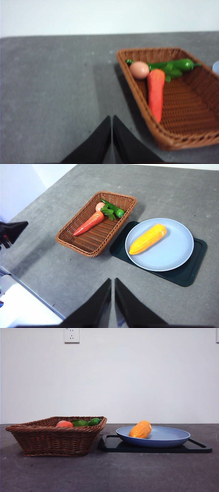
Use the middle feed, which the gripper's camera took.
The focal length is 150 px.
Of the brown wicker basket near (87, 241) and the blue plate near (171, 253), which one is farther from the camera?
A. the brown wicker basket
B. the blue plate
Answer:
A.
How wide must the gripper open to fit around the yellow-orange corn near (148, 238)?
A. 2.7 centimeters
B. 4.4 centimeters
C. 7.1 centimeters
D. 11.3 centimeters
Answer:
B.
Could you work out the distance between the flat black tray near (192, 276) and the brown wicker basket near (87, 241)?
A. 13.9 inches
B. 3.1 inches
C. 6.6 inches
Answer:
A.
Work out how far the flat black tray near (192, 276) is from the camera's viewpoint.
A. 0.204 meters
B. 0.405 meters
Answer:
B.
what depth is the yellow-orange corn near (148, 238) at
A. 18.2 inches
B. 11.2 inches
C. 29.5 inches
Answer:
A.
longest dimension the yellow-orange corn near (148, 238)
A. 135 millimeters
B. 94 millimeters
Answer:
A.
